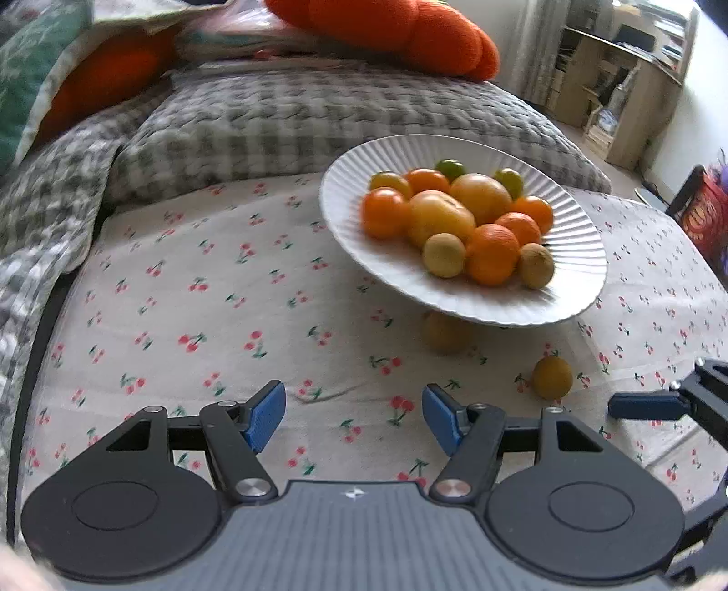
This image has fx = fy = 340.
Given pixel x=462, y=130 and pixel x=514, y=388, the farther one from the lens is pixel x=462, y=130.
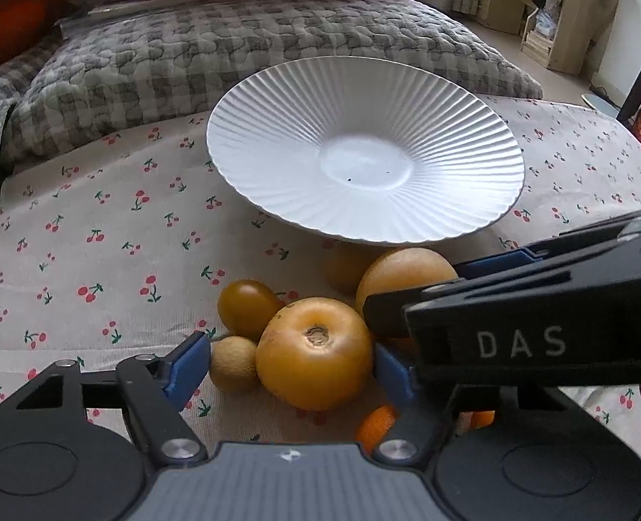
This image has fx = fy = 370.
Given pixel x=279, y=188 and pixel x=176, y=71, the farther one from the lens is pixel x=176, y=71.
